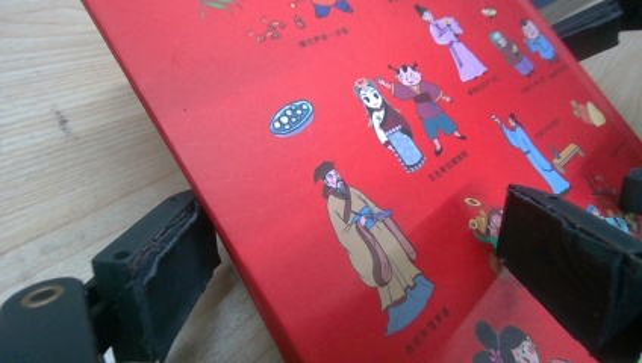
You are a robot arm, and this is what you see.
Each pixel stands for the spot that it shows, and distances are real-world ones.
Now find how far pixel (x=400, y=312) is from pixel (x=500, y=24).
~12.3 centimeters
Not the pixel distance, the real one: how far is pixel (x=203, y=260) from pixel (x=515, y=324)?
About 8.1 centimeters.
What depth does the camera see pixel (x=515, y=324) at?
Looks like 8.3 centimeters.
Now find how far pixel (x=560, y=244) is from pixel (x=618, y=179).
Around 9.4 centimeters, point to point.
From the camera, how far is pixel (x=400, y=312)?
Approximately 7.4 centimeters.
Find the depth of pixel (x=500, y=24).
13.2 centimeters.
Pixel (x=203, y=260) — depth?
Maybe 8.4 centimeters.
